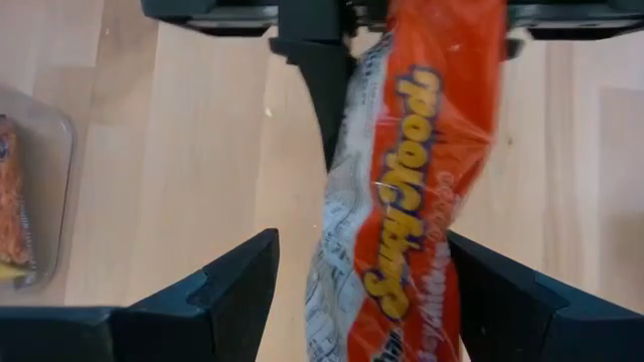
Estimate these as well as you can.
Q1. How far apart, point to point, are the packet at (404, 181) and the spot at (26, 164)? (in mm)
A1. 316

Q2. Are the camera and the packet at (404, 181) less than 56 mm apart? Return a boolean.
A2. False

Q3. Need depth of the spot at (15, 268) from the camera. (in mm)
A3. 228

